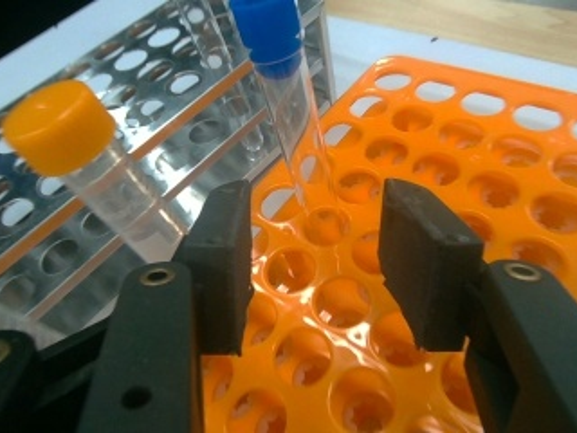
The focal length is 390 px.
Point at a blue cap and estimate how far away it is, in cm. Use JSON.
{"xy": [267, 24], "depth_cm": 9.4}
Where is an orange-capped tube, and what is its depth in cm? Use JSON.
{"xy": [58, 127], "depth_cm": 7.9}
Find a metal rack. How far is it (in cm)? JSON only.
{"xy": [13, 239], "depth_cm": 14.7}
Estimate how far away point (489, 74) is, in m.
0.18
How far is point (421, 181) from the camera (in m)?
0.16
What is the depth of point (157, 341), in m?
0.06
